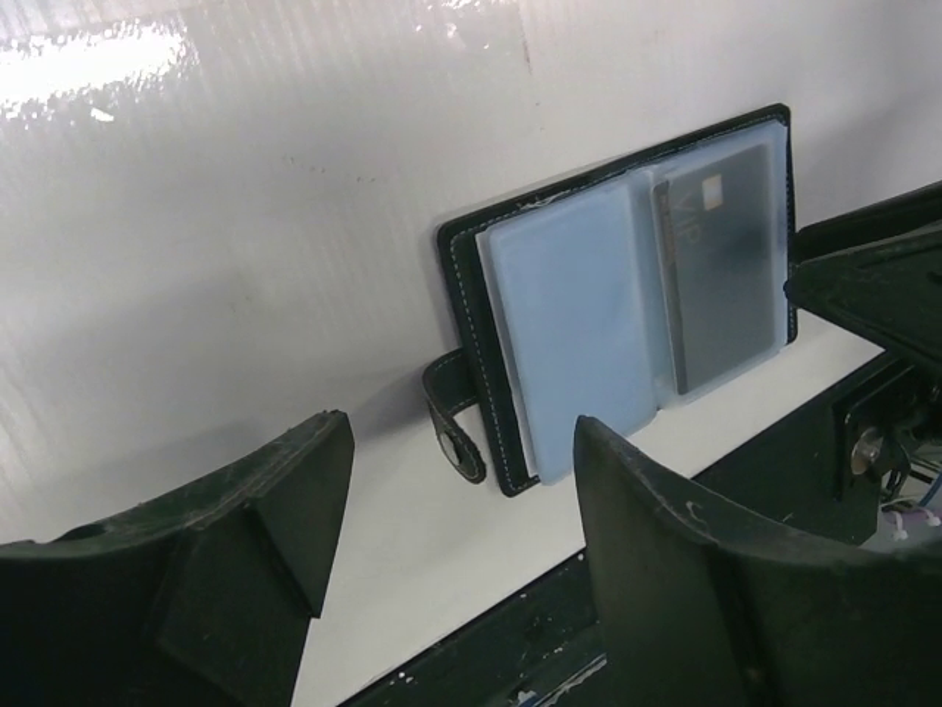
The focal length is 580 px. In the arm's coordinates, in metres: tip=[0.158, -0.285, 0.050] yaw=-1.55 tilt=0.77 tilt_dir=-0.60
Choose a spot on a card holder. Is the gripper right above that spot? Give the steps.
Card holder: pixel (564, 279)
Where the gripper would land: (402, 377)
Error right in the picture ≈ 0.056 m
Error up in the picture ≈ 0.028 m
Picture right, in the arm's axes = (cos(yaw), sin(yaw)) = (cos(-1.55), sin(-1.55)) = (0.021, -1.000)
Picture up, in the arm's axes = (-sin(yaw), cos(yaw)) = (1.000, 0.021)
Move = error right × picture right + error up × picture up = 0.056 × (0.021, -1.000) + 0.028 × (1.000, 0.021) = (0.029, -0.055) m
Goal = tip + move = (0.158, -0.285) + (0.029, -0.055) = (0.187, -0.340) m
Length of the move = √(0.029² + (-0.055)²) = 0.062 m
Lined up (within 0.02 m)? 0.062 ≥ 0.02, so no
